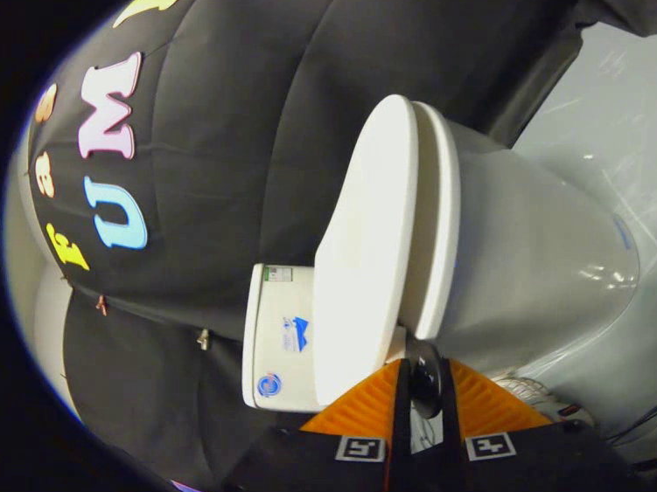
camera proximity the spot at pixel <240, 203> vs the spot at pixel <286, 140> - The spot at pixel <286, 140>
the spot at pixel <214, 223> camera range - 86.2 cm
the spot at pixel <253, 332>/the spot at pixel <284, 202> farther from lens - The spot at pixel <284, 202>
